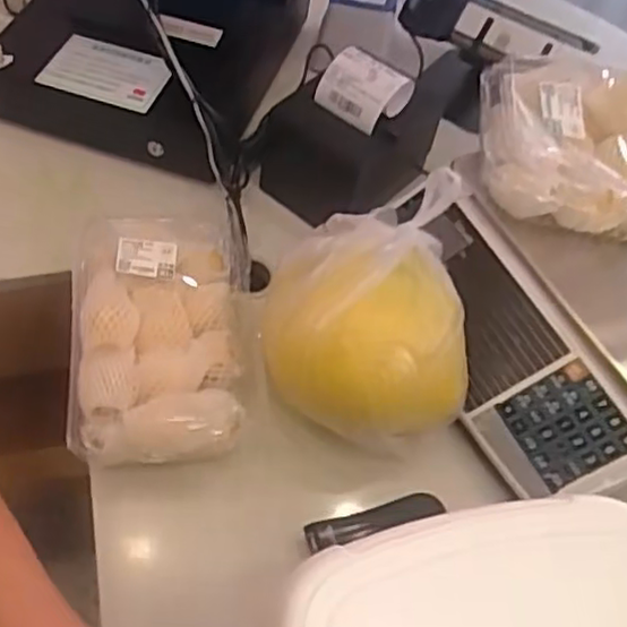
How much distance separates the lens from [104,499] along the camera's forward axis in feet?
2.216

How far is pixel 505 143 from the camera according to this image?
0.689 meters

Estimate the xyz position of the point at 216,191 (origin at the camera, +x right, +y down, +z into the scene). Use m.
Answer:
(-0.115, -0.144, 0.852)

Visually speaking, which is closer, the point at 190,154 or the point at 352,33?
the point at 190,154

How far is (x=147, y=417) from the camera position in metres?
0.639

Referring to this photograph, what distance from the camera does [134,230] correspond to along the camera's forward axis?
2.357 ft

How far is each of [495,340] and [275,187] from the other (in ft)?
0.969

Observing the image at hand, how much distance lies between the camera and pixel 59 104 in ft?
2.600

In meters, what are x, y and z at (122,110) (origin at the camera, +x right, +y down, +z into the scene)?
(-0.212, -0.227, 0.781)

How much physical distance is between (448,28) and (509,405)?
47.6 centimetres

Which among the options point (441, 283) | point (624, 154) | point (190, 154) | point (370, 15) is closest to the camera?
point (441, 283)

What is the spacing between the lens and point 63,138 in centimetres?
84.5

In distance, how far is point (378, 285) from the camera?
61.1cm

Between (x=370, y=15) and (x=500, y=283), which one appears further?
(x=370, y=15)

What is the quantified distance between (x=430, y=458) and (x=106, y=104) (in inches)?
19.46

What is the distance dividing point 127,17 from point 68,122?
143 mm

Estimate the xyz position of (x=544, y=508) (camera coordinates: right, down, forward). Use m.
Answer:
(0.127, 0.108, 0.465)

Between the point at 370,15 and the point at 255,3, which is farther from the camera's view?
the point at 370,15

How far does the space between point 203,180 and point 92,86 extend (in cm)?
16.8

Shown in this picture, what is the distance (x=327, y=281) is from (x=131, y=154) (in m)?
0.354

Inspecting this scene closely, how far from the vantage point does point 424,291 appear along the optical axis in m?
0.629

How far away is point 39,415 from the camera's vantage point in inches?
40.11

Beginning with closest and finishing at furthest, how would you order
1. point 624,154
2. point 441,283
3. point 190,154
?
point 441,283, point 624,154, point 190,154
